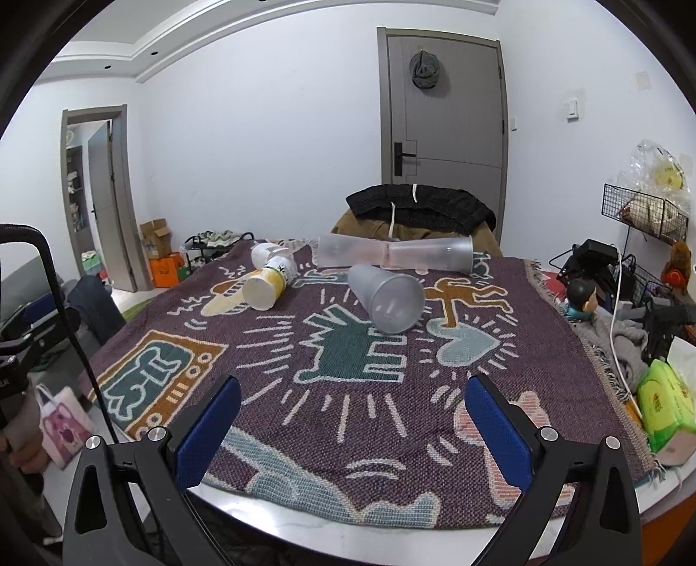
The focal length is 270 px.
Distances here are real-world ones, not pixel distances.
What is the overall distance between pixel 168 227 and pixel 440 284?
271.2 centimetres

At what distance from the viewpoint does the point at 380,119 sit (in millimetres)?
1526

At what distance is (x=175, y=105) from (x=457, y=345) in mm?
2815

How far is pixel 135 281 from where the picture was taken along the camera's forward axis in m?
2.322

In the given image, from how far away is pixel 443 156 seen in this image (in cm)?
157.0

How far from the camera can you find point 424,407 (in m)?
0.258

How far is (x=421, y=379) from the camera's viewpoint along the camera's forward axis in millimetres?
294

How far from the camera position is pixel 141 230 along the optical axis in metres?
2.115

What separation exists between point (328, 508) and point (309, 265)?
20.92 inches

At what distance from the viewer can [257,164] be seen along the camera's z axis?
5.879 feet

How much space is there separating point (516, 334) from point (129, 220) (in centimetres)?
315.9

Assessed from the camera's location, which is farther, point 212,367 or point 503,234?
point 503,234

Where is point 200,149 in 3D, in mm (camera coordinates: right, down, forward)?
(-1301, -1287, 1764)

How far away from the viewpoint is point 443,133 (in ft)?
4.887

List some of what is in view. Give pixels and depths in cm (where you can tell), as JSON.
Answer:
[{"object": "yellow-and-white paper cup", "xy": [266, 286], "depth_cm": 42.7}, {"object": "green tissue pack", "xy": [664, 402]}, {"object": "white cup", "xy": [262, 252], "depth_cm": 55.6}, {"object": "frosted grey cup", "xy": [386, 298], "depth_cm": 35.7}, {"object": "patterned purple cloth", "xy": [349, 370], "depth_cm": 31.5}]

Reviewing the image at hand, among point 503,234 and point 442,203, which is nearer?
point 442,203

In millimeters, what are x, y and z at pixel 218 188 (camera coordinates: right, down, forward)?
(-1125, -935, 1923)
